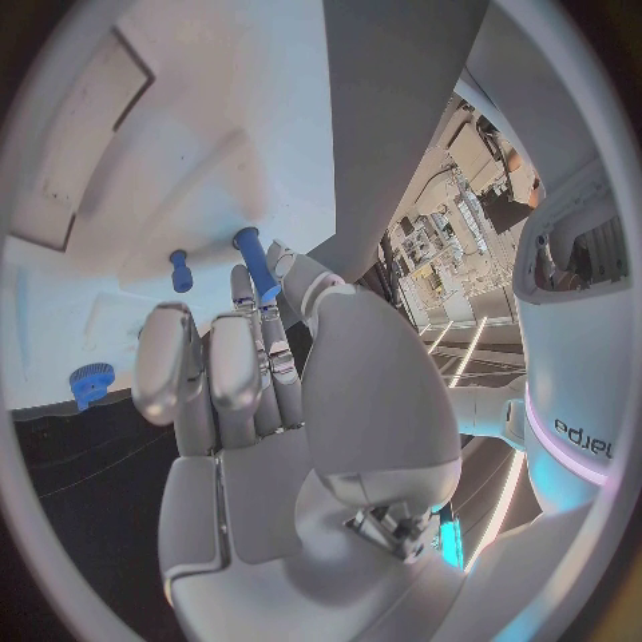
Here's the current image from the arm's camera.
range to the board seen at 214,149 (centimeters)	6.4
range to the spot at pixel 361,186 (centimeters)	16.7
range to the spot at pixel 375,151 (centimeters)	13.0
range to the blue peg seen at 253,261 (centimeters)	11.9
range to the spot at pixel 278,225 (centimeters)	14.5
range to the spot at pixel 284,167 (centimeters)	10.0
